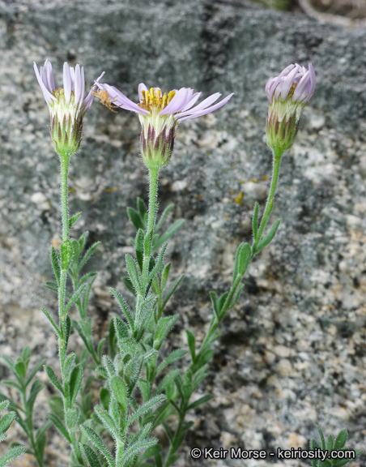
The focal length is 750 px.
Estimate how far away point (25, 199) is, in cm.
16.7
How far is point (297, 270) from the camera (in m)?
0.163
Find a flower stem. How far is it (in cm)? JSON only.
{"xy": [63, 272], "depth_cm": 12.4}
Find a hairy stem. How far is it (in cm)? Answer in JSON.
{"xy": [151, 220], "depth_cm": 12.0}
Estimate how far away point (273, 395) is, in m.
0.153
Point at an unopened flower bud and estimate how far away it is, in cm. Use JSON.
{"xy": [287, 104], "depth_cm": 13.0}
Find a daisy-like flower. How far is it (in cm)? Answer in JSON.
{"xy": [160, 115], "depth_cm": 12.2}
